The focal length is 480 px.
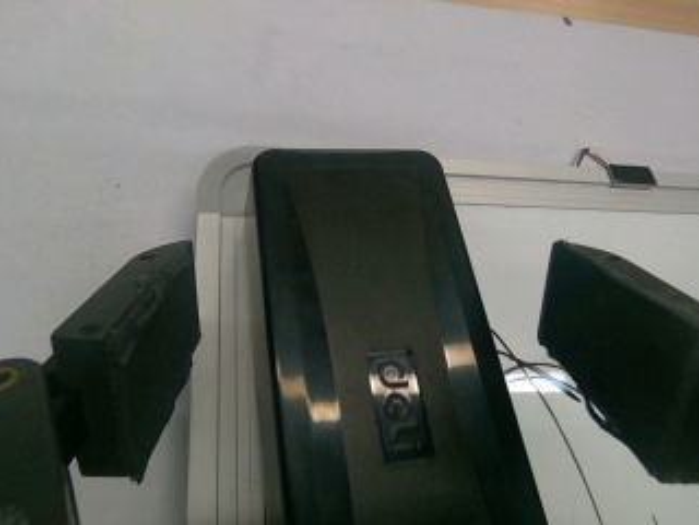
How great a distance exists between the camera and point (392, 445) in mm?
90

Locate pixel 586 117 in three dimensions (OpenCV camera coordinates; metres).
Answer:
(0.102, -0.063, 0.211)

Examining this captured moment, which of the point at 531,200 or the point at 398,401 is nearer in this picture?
the point at 398,401

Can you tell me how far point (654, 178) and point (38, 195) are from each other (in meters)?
0.209

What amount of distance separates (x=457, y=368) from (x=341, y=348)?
2.5 centimetres

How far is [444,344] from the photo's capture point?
10.2 cm

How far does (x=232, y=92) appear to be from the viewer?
0.559 feet

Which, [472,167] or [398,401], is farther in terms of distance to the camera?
[472,167]

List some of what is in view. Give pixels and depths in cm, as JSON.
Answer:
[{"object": "black eraser", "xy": [372, 362], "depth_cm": 9.7}]

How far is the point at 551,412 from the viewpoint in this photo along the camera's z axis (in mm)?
140

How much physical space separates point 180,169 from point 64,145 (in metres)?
0.036

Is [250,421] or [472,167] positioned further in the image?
[472,167]

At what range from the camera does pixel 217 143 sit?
159 mm

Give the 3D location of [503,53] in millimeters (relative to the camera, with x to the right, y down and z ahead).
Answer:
(69, -94, 218)

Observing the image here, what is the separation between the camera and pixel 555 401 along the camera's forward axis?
0.141 metres

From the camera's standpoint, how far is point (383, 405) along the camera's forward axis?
9.3cm

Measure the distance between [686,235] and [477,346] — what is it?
0.410 feet

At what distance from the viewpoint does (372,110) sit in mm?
183
